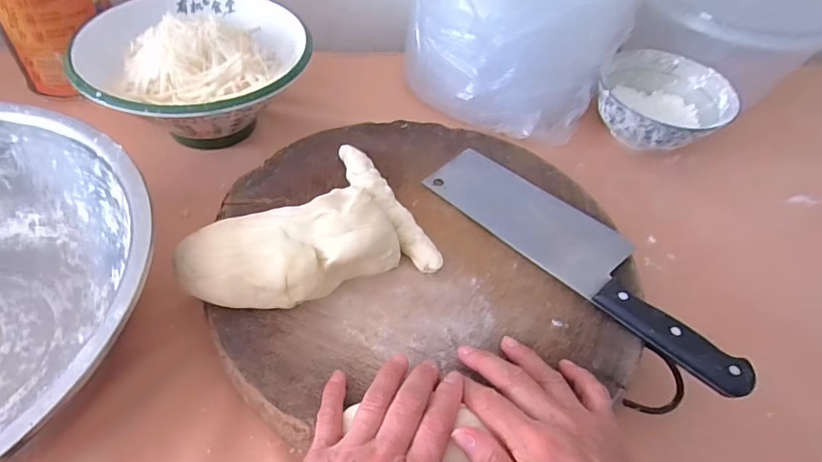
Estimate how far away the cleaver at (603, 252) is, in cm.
38.9
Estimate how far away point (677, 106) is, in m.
0.511
